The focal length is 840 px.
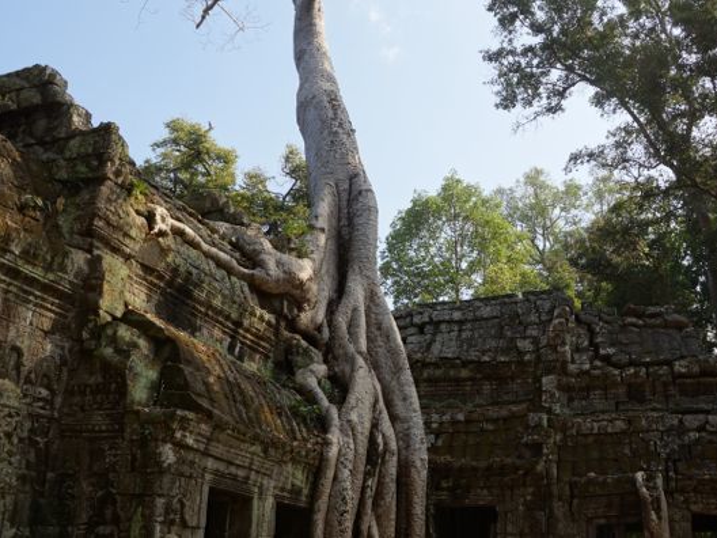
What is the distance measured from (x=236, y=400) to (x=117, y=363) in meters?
0.79

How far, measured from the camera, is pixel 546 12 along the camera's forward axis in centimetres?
1500

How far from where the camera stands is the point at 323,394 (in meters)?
6.05

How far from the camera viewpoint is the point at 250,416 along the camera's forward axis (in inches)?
193

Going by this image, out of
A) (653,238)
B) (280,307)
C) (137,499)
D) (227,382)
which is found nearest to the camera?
(137,499)

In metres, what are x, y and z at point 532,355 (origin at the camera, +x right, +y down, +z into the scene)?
(2.10, 1.04, 10.02)

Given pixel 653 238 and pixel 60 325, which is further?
pixel 653 238

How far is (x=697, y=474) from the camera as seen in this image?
27.3 feet

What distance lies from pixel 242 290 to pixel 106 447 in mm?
1955

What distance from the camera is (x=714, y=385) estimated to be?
30.5ft

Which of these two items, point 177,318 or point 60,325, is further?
point 177,318

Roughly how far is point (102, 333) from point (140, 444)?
27.5 inches

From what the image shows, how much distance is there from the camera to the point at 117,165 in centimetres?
488

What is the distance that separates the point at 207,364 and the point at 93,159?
1.34 metres

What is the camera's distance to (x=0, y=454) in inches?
159

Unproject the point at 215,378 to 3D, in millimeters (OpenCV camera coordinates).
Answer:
(-809, 619, 4780)

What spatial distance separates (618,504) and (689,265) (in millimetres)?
9707

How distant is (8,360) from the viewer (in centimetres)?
417

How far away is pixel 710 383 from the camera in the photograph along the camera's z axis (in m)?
9.30

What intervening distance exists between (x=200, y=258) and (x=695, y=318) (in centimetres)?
1410

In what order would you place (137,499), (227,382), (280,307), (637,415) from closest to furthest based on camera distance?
(137,499) → (227,382) → (280,307) → (637,415)

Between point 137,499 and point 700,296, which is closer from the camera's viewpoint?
point 137,499

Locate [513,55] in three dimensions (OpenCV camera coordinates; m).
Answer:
(2.88, -3.96, 15.43)
